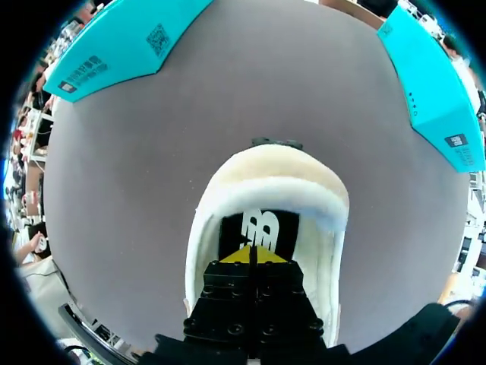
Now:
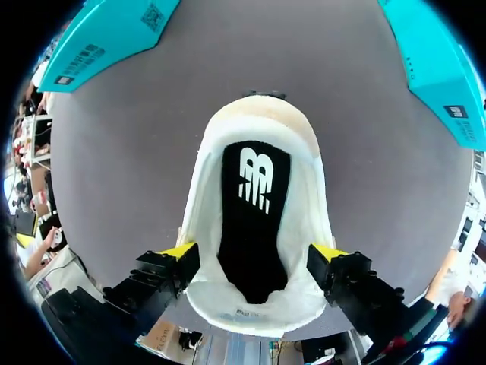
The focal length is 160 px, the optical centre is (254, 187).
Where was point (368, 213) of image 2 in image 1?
[373, 262]
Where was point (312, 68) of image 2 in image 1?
[321, 110]
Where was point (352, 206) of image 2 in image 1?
[357, 258]
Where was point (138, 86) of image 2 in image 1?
[135, 113]
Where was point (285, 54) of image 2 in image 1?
[293, 94]
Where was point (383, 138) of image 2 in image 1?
[389, 184]
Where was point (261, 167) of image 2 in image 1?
[266, 226]
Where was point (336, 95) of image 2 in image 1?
[345, 141]
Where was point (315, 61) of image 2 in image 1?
[324, 102]
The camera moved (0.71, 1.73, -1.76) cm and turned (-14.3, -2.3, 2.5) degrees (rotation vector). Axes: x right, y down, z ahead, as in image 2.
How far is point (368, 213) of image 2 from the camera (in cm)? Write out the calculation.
Match in image 1: (373, 262)
Lens distortion: too large to triangulate
Depth by eye ~ 18.6 cm
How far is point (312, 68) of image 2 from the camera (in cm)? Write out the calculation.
Match in image 1: (321, 110)
Lens distortion: too large to triangulate
Depth by eye ~ 14.3 cm
